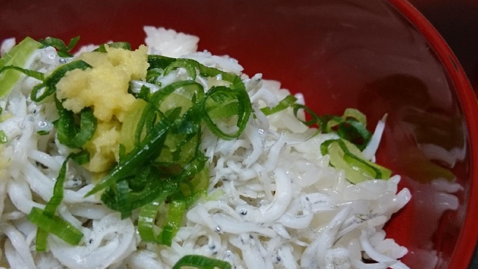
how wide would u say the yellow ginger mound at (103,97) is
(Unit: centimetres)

I'd say 1.7 cm.

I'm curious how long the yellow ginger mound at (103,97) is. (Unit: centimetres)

Around 2.7 cm, longest side.

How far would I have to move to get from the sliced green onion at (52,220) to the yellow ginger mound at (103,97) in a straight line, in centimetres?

Approximately 2.8 cm.

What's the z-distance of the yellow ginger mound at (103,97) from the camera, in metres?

0.176 m or so.

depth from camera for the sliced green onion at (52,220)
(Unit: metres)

It's about 0.177 m away.

